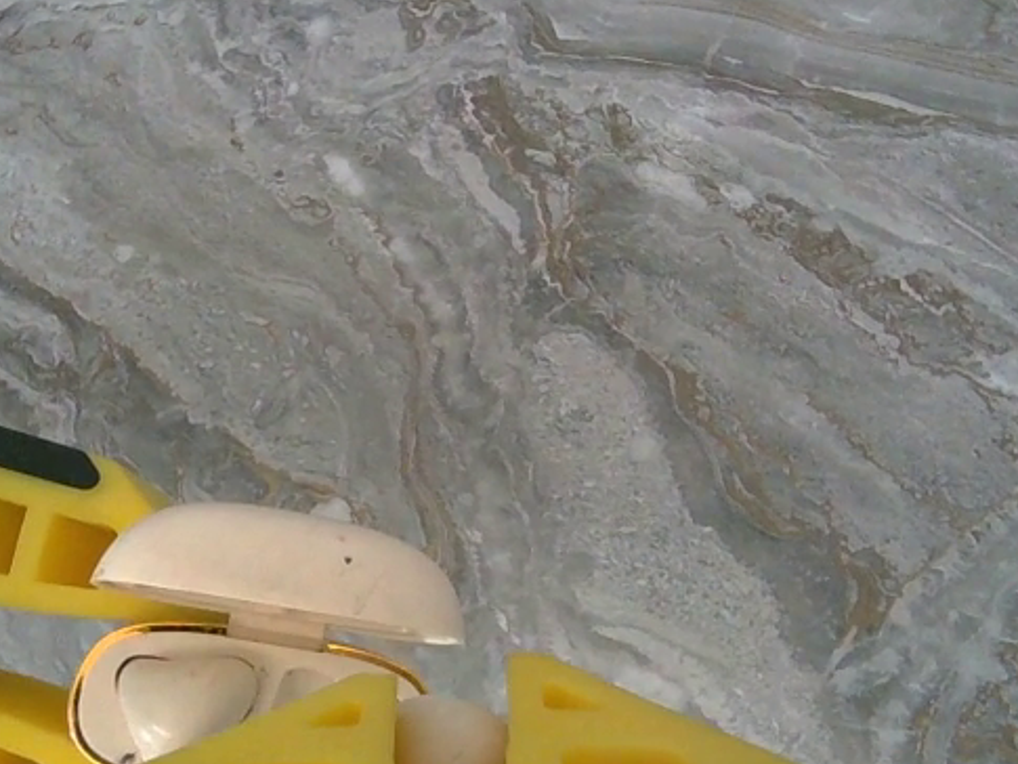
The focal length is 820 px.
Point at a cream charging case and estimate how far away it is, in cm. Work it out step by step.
Location: (294, 576)
Edge pixels: (92, 651), (438, 565)
Size in the image = √((438 - 92)² + (651 - 565)²) = 357 px
Real size ≈ 5.1 cm
Distance = focal length × real size / size in the image = 820 × 5.1 / 357 = 11.7 cm
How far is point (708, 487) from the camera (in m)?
0.315
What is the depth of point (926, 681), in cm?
27.7
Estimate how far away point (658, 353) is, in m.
0.344
